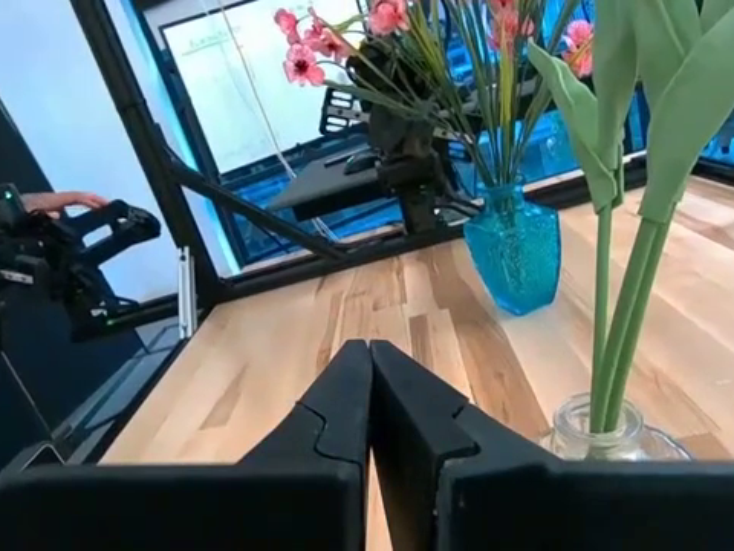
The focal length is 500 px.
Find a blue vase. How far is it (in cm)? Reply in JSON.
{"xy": [511, 234], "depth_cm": 45.0}
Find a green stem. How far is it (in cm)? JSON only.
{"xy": [661, 228], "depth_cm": 15.5}
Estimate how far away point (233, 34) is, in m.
2.89
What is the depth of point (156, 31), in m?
2.90
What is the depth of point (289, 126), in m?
3.09
